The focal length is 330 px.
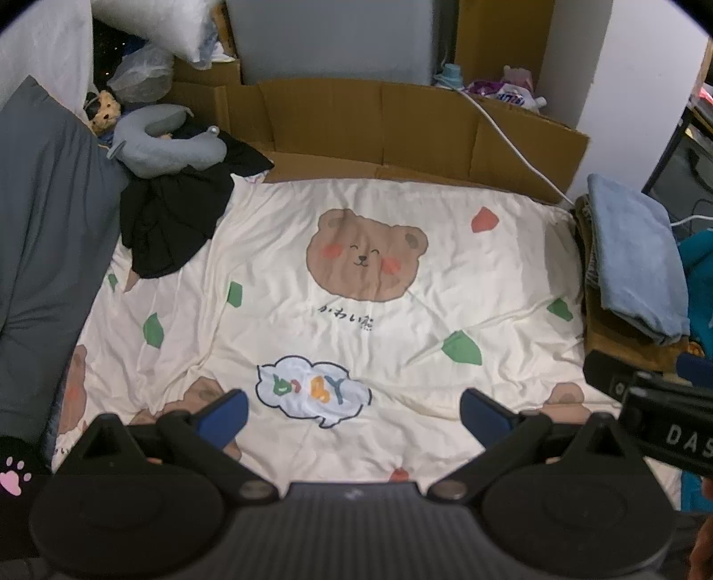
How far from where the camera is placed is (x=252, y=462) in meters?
0.389

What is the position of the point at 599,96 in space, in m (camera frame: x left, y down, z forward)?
(-0.420, -0.366, 0.362)

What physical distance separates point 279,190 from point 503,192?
0.448 meters

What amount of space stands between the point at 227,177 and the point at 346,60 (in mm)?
326

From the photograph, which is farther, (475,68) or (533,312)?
(475,68)

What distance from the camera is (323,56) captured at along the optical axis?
0.509 metres

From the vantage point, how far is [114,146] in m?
0.437

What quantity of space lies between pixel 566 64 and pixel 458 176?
36.5 centimetres

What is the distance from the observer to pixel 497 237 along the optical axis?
0.539m

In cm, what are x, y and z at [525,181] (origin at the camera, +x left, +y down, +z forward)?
(-34.0, -25.3, 56.7)

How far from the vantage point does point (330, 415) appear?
1.351 feet

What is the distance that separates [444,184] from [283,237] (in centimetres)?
33.9

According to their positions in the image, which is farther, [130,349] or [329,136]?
[329,136]

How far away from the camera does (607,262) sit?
0.362m

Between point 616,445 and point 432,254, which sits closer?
point 616,445

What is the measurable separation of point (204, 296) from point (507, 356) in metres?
0.474

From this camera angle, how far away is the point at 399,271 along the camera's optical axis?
0.515 meters

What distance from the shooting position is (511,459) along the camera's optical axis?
0.224 ft

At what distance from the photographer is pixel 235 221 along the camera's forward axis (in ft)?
1.878

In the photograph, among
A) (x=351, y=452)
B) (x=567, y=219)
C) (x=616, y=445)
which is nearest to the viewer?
(x=616, y=445)

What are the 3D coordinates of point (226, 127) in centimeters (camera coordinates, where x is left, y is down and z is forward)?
(29.7, -41.6, 64.2)

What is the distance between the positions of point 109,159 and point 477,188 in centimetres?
71.5

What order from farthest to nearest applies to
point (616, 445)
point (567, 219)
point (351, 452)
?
point (567, 219) → point (351, 452) → point (616, 445)
